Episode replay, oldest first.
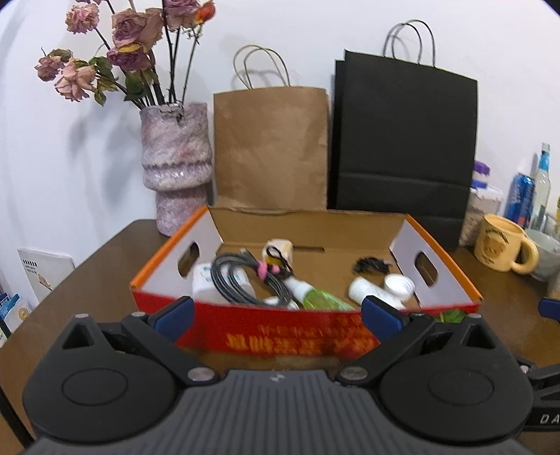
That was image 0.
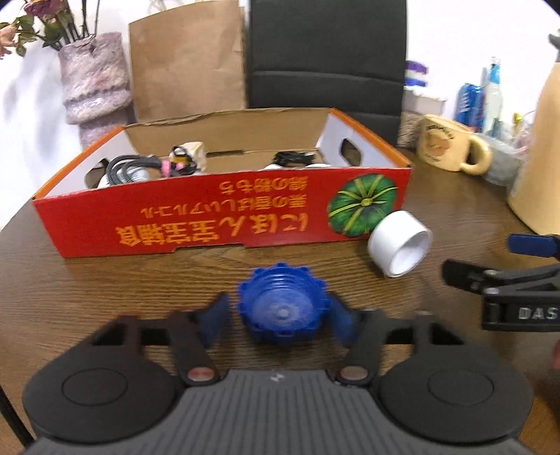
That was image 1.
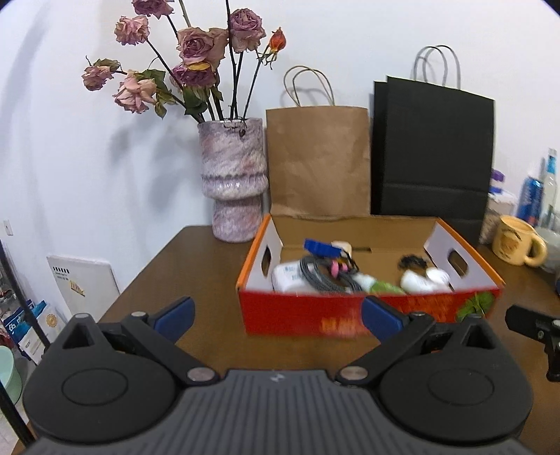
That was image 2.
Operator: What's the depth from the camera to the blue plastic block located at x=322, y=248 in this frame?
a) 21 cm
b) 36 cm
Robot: b)
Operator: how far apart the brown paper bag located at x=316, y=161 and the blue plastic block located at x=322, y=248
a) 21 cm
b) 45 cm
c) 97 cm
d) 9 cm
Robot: a)
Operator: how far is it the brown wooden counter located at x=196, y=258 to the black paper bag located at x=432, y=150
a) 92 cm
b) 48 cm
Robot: b)
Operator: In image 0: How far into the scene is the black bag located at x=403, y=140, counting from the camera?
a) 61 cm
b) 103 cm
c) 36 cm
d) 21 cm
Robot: c)
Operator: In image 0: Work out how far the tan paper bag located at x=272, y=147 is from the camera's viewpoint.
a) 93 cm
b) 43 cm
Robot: b)
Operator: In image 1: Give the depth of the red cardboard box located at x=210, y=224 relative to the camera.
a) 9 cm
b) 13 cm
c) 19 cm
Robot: c)
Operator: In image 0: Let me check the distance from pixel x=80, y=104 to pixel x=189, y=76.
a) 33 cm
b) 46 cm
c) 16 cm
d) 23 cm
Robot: a)
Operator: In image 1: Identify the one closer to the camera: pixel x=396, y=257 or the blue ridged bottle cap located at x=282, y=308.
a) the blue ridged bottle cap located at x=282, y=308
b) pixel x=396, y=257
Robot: a)
